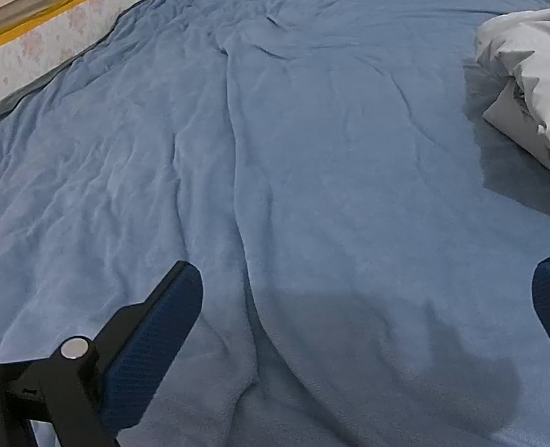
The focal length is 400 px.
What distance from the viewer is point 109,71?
793mm

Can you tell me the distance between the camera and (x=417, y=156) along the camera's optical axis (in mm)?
379

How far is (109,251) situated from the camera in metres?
0.371

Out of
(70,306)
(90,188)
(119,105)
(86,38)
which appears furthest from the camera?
(86,38)

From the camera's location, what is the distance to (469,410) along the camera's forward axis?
19.8cm

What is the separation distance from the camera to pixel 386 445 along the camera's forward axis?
7.78 inches

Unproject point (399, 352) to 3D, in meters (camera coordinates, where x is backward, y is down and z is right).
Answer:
(-0.242, 0.084, 0.075)

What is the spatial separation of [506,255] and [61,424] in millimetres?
296

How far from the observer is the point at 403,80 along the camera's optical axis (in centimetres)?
49.8

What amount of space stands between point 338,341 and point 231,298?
0.293 ft

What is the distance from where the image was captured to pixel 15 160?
577 millimetres

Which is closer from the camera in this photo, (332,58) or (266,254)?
(266,254)

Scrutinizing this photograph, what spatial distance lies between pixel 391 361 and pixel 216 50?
0.685 metres

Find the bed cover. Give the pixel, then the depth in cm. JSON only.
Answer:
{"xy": [299, 141], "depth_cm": 44.3}

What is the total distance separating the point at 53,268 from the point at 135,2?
1076 millimetres

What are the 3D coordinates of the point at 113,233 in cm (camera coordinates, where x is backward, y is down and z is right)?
(-38.9, 1.5, -16.4)

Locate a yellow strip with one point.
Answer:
(6, 35)

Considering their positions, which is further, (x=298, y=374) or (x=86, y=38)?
(x=86, y=38)

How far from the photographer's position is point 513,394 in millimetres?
195
